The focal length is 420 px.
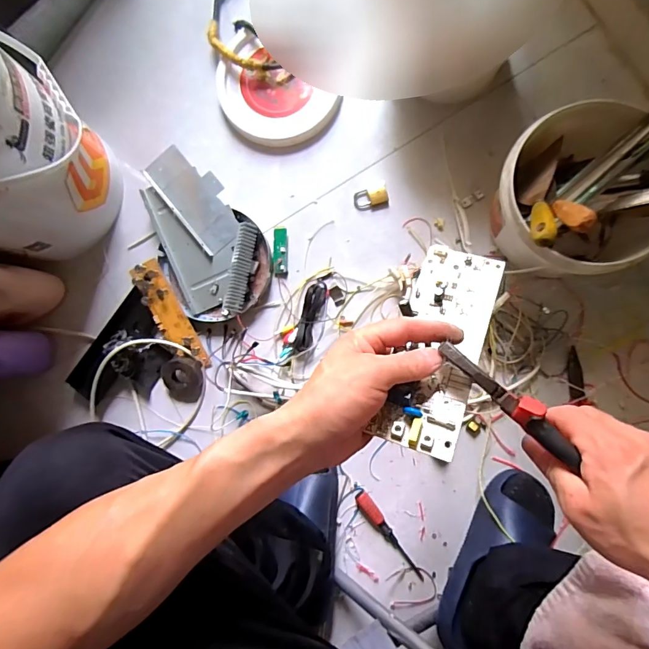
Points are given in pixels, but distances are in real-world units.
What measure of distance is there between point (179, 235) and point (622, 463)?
0.705 metres

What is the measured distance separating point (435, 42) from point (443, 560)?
864 millimetres

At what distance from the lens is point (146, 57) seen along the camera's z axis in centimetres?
82.8

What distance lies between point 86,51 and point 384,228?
0.657 meters

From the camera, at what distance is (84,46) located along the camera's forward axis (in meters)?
0.813

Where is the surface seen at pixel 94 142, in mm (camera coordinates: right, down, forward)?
(-390, -310, 732)

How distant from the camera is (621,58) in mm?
717

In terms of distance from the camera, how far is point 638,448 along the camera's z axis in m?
0.275

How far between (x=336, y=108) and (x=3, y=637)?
79.6cm

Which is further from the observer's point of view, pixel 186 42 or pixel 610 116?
pixel 186 42

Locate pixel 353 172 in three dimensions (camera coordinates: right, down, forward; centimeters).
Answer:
(5.3, -27.3, 75.9)

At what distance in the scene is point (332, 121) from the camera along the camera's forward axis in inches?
30.39

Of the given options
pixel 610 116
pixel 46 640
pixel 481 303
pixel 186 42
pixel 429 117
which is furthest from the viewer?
pixel 186 42

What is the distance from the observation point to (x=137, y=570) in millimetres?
269

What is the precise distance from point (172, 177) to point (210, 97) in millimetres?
188

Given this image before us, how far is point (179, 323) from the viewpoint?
0.756 metres

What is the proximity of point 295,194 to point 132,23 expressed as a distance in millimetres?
477

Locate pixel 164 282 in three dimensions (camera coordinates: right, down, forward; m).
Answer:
(-0.274, -0.073, 0.737)

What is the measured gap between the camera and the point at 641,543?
0.255 m

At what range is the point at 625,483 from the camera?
0.263m

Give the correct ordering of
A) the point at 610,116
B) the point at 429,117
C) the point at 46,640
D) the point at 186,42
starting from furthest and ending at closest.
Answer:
the point at 186,42 → the point at 429,117 → the point at 610,116 → the point at 46,640

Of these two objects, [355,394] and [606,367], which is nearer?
[355,394]

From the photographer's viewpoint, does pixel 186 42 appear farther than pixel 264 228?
Yes
